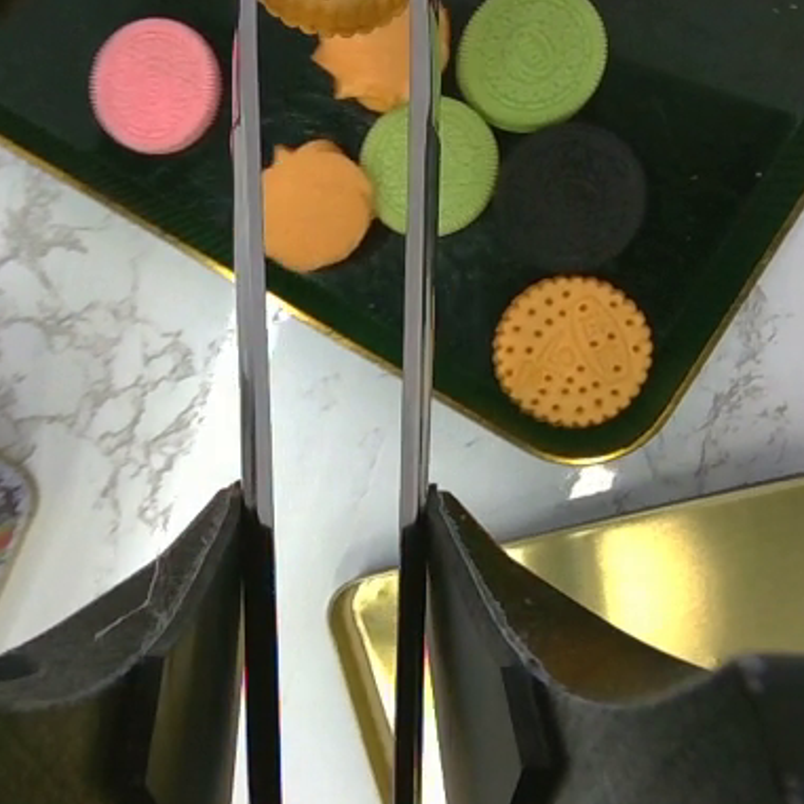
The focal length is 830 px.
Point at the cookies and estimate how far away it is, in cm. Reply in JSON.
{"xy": [530, 51], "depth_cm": 25.2}
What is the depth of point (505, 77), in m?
0.26
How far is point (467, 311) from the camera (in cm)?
27.2
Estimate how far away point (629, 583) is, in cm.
27.2
